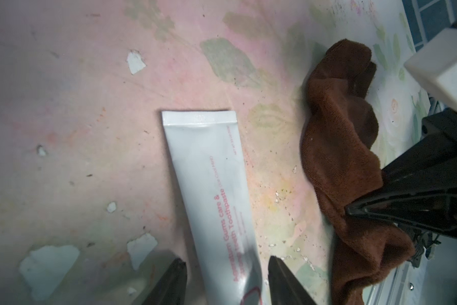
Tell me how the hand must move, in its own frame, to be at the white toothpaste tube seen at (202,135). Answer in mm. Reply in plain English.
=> The TCP reaches the white toothpaste tube seen at (202,135) after a tool-frame translation of 16 mm to the left, 52 mm up and 41 mm forward.
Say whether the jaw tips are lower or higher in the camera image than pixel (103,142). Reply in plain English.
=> In the camera image, the jaw tips appear lower than pixel (103,142).
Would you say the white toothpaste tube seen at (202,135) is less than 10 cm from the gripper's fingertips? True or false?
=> true
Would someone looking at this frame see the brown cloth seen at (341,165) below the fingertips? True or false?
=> False.
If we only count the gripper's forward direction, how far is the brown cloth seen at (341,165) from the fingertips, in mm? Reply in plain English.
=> Looking down the gripper's axis, the fingertips are behind the brown cloth seen at (341,165) by 66 mm.
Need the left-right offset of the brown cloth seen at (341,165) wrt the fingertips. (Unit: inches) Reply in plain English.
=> The lateral offset of the brown cloth seen at (341,165) from the gripper fingertips is 3.8 in to the right.
